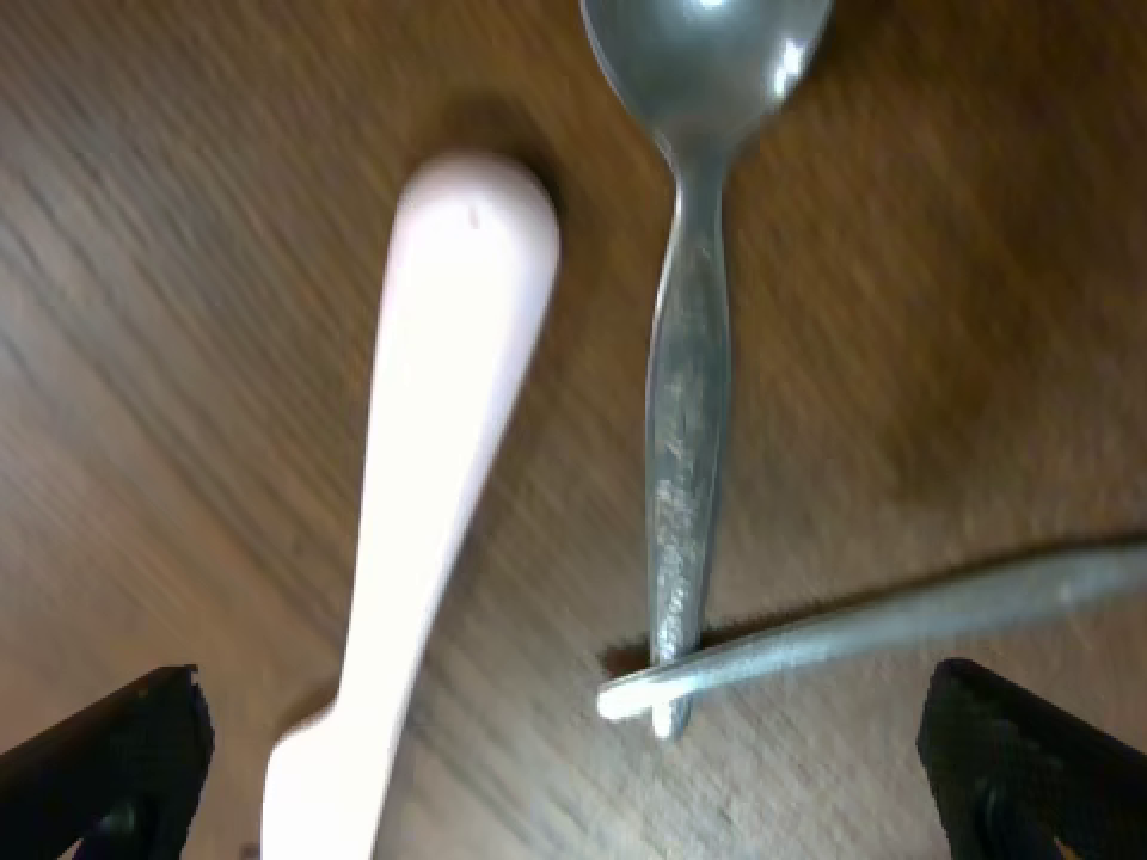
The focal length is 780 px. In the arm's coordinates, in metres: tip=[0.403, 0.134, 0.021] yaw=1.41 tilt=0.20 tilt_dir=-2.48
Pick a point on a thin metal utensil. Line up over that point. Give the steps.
Thin metal utensil: at (703, 58)
Spot straight below the gripper: (592, 587)
Error right in the picture: about 0.013 m
Error up in the picture: about 0.076 m
Picture right, in the arm's axes = (cos(yaw), sin(yaw)) = (cos(1.41), sin(1.41)) = (0.160, 0.987)
Picture up, in the arm's axes = (-sin(yaw), cos(yaw)) = (-0.987, 0.160)
Move = error right * picture right + error up * picture up = 0.013 * (0.160, 0.987) + 0.076 * (-0.987, 0.160) = (-0.073, 0.025) m
Target = tip + move = (0.403, 0.134) + (-0.073, 0.025) = (0.330, 0.159) m
Distance to move = sqrt((-0.073)^2 + 0.025^2) = 0.077 m
Already lined up (within 0.02 m)? 0.077 >= 0.02, so no
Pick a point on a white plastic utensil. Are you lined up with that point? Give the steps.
White plastic utensil: at (476, 225)
Spot straight below the gripper: (592, 587)
Error right in the picture: about -0.015 m
Error up in the picture: about 0.055 m
Picture right, in the arm's axes = (cos(yaw), sin(yaw)) = (cos(1.41), sin(1.41)) = (0.160, 0.987)
Picture up, in the arm's axes = (-sin(yaw), cos(yaw)) = (-0.987, 0.160)
Move = error right * picture right + error up * picture up = -0.015 * (0.160, 0.987) + 0.055 * (-0.987, 0.160) = (-0.057, -0.006) m
Target = tip + move = (0.403, 0.134) + (-0.057, -0.006) = (0.346, 0.128) m
Distance to move = sqrt((-0.057)^2 + (-0.006)^2) = 0.057 m
Lined up (within 0.02 m)? 0.057 >= 0.02, so no
